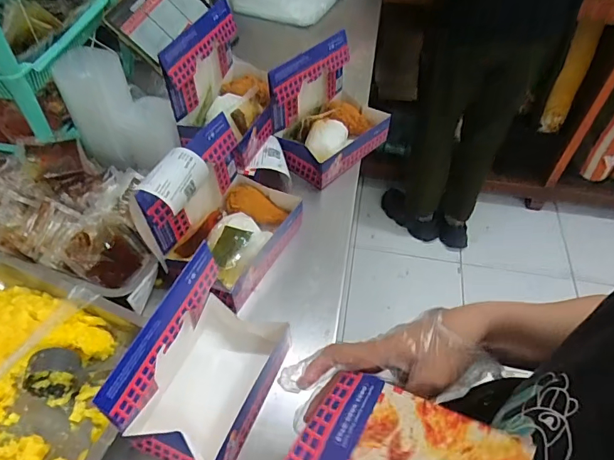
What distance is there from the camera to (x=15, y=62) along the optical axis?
598mm

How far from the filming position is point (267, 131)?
0.716m

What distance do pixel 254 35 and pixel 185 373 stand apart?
0.955 metres

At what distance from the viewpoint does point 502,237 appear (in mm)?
1814

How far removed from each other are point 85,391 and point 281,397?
0.226 metres

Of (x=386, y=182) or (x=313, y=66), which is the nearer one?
(x=313, y=66)

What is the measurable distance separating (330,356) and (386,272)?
1391mm

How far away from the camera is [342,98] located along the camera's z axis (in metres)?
0.799

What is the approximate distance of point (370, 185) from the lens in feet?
6.463

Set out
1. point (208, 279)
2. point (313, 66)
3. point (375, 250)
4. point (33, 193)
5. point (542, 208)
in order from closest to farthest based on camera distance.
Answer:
1. point (208, 279)
2. point (33, 193)
3. point (313, 66)
4. point (375, 250)
5. point (542, 208)

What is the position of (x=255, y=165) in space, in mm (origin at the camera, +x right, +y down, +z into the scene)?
(-79, -98, 684)

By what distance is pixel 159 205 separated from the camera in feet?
1.689

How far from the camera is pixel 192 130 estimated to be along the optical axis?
0.677 metres

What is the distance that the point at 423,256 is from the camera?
1.757 meters

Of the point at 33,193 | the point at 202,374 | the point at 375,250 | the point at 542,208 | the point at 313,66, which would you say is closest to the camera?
the point at 202,374

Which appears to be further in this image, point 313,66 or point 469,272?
point 469,272

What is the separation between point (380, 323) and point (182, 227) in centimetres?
124.0

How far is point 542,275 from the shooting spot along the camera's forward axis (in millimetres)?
1756

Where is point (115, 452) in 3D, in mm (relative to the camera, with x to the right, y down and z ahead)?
(-206, 240, 473)

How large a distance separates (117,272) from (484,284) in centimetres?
151.1

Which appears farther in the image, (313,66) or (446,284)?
(446,284)

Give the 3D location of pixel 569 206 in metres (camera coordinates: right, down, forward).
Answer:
(1.122, -0.100, 1.929)

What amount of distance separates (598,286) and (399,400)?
1763 mm
